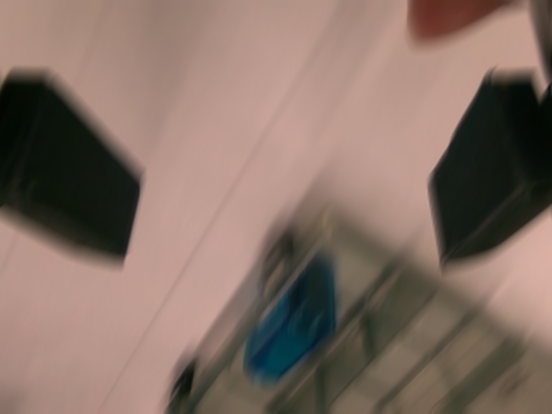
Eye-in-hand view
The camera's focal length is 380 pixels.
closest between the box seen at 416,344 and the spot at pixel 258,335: the spot at pixel 258,335
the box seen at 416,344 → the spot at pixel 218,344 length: 0.130 m
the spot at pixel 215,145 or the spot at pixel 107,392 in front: the spot at pixel 215,145
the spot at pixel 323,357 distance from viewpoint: 0.245 m
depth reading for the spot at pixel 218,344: 0.251 m
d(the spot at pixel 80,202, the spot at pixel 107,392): 0.244 m
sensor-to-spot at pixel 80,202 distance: 0.085 m
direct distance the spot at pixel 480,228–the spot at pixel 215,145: 0.151 m
